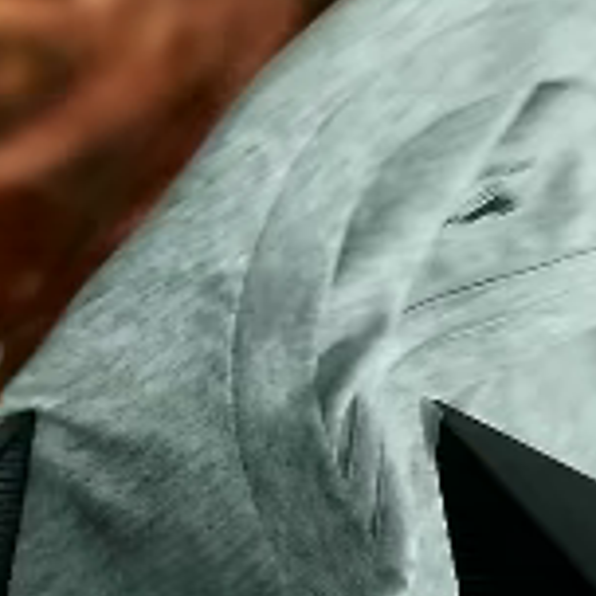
[INFO] depth reading for the surface at 52,166: 15.9 cm
[INFO] estimated 3D distance, the surface at 64,88 to the surface at 162,158: 2.3 cm
[INFO] lens-to-surface at 201,99 distance: 17.2 cm
[INFO] the surface at 123,209 camera range: 17.0 cm
[INFO] dist the surface at 72,158 to the surface at 123,209: 1.4 cm
[INFO] the surface at 72,158 depth estimate: 16.0 cm
